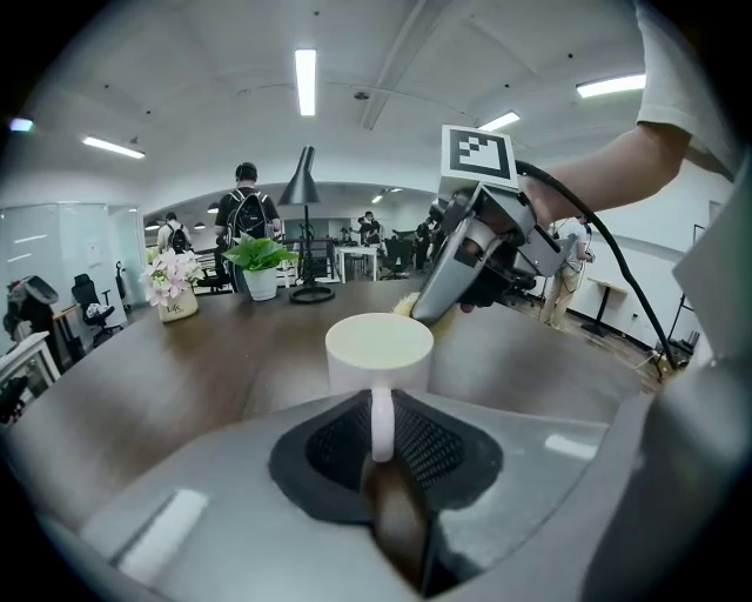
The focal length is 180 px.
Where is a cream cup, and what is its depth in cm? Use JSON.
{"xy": [378, 354], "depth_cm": 11.5}
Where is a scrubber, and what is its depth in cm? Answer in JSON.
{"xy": [409, 306], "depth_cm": 16.7}
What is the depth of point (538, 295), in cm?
271.5
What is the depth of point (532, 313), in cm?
228.1
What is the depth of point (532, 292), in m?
2.808
